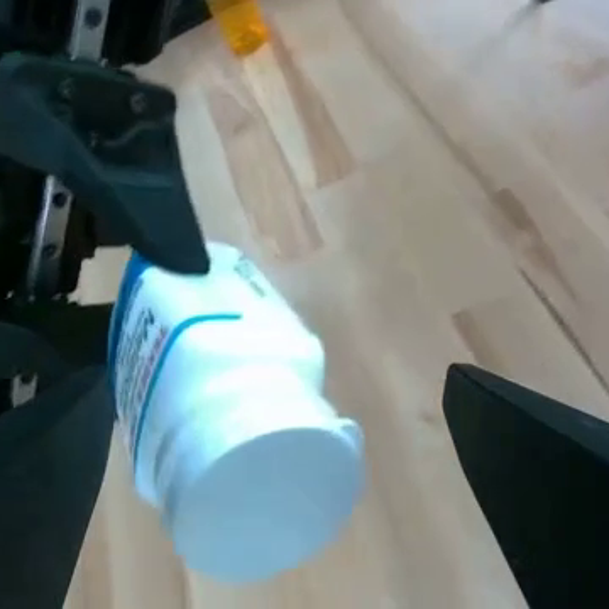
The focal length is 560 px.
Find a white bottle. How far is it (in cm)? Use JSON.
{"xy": [246, 447], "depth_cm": 10.4}
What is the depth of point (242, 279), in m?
0.147
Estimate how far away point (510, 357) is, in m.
0.278
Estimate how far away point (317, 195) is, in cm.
38.4
